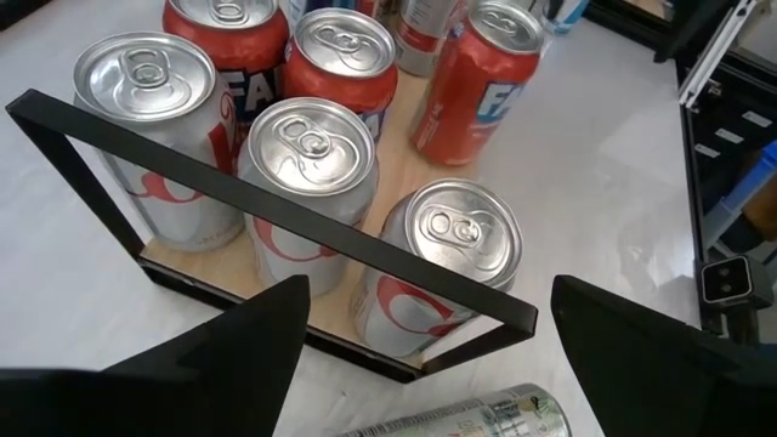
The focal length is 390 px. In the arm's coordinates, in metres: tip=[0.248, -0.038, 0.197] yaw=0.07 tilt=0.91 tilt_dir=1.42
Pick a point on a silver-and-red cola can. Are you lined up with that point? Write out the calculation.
Silver-and-red cola can: at (452, 223)
Spot straight below the gripper: (330, 390)
Error right in the image ≈ 0.026 m
Error up in the image ≈ 0.046 m
Image right, in the arm's axes = (cos(yaw), sin(yaw)) = (cos(0.07), sin(0.07)) = (0.998, 0.070)
Image up, in the arm's axes = (-sin(yaw), cos(yaw)) = (-0.070, 0.998)
Move = error right · image right + error up · image up = 0.026 · (0.998, 0.070) + 0.046 · (-0.070, 0.998) = (0.023, 0.048) m
Goal = tip + move = (0.248, -0.038) + (0.023, 0.048) = (0.271, 0.010) m
Length of the move = √(0.023² + 0.048²) = 0.053 m
Lined up (within 0.02 m)? 0.053 ≥ 0.02, so no
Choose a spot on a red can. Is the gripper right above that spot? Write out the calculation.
Red can: at (489, 56)
Spot straight below the gripper: (330, 390)
Error right in the image ≈ 0.062 m
Error up in the image ≈ 0.171 m
Image right, in the arm's axes = (cos(yaw), sin(yaw)) = (cos(0.07), sin(0.07)) = (0.998, 0.070)
Image up, in the arm's axes = (-sin(yaw), cos(yaw)) = (-0.070, 0.998)
Move = error right · image right + error up · image up = 0.062 · (0.998, 0.070) + 0.171 · (-0.070, 0.998) = (0.050, 0.175) m
Goal = tip + move = (0.248, -0.038) + (0.050, 0.175) = (0.298, 0.137) m
Length of the move = √(0.050² + 0.175²) = 0.182 m
Lined up (within 0.02 m)? 0.182 ≥ 0.02, so no
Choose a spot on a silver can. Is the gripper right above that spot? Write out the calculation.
Silver can: at (149, 84)
Spot straight below the gripper: (330, 390)
Error right in the image ≈ -0.107 m
Error up in the image ≈ 0.096 m
Image right, in the arm's axes = (cos(yaw), sin(yaw)) = (cos(0.07), sin(0.07)) = (0.998, 0.070)
Image up, in the arm's axes = (-sin(yaw), cos(yaw)) = (-0.070, 0.998)
Move = error right · image right + error up · image up = -0.107 · (0.998, 0.070) + 0.096 · (-0.070, 0.998) = (-0.114, 0.088) m
Goal = tip + move = (0.248, -0.038) + (-0.114, 0.088) = (0.134, 0.050) m
Length of the move = √((-0.114)² + 0.088²) = 0.144 m
Lined up (within 0.02 m)? 0.144 ≥ 0.02, so no
